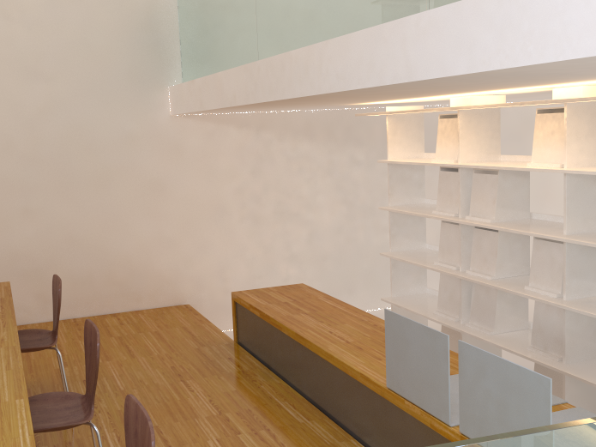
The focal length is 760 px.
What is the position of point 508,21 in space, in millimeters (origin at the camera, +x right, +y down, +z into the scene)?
(585, -562, 2140)

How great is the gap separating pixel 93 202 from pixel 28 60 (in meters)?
1.16

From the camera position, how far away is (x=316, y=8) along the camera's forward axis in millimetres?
3582

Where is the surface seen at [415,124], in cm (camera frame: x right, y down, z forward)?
(83, -70, 542)

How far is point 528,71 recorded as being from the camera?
7.78 ft

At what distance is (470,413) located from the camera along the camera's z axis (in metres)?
2.57

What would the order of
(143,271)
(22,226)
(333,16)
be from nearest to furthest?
(333,16), (22,226), (143,271)

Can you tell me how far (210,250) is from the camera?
631 cm

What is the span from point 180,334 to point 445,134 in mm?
2274

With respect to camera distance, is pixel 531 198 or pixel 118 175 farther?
pixel 531 198

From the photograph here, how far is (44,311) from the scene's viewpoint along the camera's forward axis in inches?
230

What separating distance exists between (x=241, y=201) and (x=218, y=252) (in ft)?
1.55

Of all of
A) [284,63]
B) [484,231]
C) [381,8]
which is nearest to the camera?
[381,8]

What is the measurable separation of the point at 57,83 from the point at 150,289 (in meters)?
1.76

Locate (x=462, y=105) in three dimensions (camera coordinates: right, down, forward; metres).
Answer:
(0.97, -0.69, 4.51)

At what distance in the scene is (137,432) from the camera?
2.03 m

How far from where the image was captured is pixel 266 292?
5.01 m

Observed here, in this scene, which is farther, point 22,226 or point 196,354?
point 22,226

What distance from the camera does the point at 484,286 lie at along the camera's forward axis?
14.9 feet

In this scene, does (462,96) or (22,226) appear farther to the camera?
(22,226)

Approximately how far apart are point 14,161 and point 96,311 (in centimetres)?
132

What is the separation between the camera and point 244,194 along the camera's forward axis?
637cm

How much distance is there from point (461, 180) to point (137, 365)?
89.5 inches
